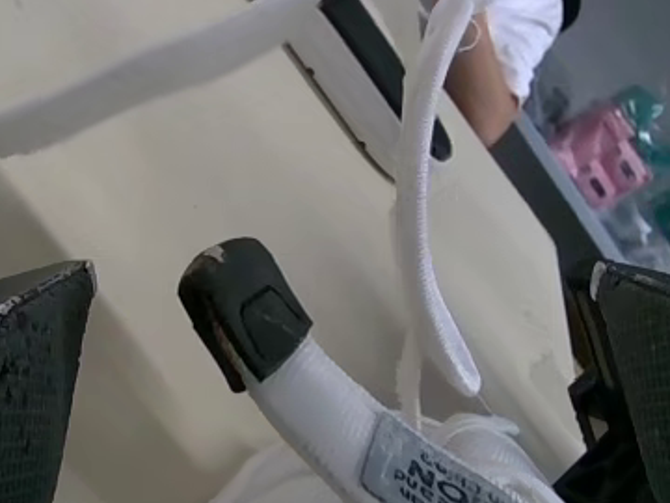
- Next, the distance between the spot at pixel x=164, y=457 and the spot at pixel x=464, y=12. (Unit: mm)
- roughly 100 mm
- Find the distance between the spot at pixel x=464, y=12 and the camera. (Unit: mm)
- roughly 113 mm
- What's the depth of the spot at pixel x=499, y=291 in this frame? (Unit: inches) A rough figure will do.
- roughly 17 in
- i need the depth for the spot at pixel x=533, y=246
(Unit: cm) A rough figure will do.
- roughly 59 cm
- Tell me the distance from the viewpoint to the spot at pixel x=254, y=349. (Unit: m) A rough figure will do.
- roughly 0.09 m
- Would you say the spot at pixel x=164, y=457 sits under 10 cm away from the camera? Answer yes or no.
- no
